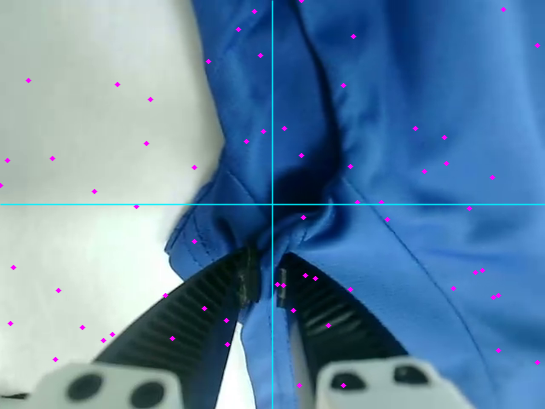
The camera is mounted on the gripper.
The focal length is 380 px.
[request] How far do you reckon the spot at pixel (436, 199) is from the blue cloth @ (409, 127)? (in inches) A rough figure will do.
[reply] 1
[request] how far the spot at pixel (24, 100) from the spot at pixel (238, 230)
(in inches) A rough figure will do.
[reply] 3
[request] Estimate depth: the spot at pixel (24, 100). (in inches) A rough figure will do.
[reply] 5
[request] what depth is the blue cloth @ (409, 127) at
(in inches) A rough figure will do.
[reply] 5
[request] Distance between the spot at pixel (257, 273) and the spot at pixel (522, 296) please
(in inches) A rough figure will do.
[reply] 4
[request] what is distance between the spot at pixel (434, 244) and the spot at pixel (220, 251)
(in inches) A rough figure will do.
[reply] 3
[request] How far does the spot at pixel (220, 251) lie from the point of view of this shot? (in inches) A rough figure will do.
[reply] 5
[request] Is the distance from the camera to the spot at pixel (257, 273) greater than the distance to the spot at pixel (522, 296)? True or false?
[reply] false
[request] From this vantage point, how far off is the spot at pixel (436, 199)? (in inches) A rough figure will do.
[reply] 5
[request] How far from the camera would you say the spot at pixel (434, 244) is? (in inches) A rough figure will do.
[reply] 5
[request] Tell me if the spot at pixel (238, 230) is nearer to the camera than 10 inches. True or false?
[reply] true
